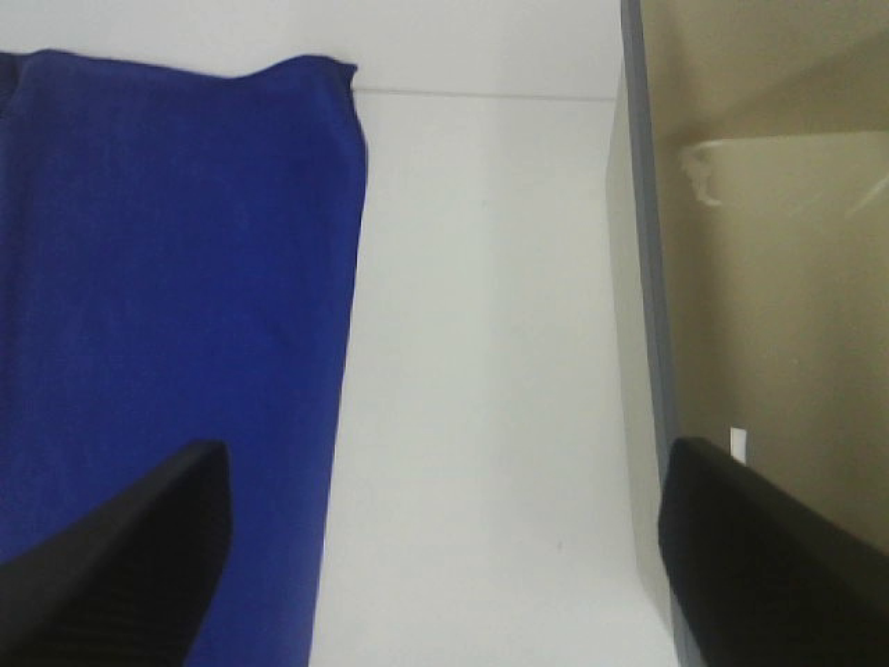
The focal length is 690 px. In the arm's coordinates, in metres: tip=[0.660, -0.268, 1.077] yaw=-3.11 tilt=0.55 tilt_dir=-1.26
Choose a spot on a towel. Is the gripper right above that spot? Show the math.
Towel: pixel (168, 307)
Where the gripper would land: (519, 442)
Offset right in the picture: about -0.247 m
Offset up in the picture: about 0.095 m
Picture right, in the arm's axes = (cos(yaw), sin(yaw)) = (cos(-3.11), sin(-3.11)) = (-1.000, -0.032)
Picture up, in the arm's axes = (-sin(yaw), cos(yaw)) = (0.032, -1.000)
Move = offset right * picture right + offset up * picture up = -0.247 * (-1.000, -0.032) + 0.095 * (0.032, -1.000) = (0.250, -0.087) m
New position = tip + move = (0.660, -0.268) + (0.250, -0.087) = (0.910, -0.355) m
Length of the move = sqrt(0.250^2 + (-0.087)^2) = 0.265 m
Lined up (within 0.02 m)? 0.265 >= 0.02, so no
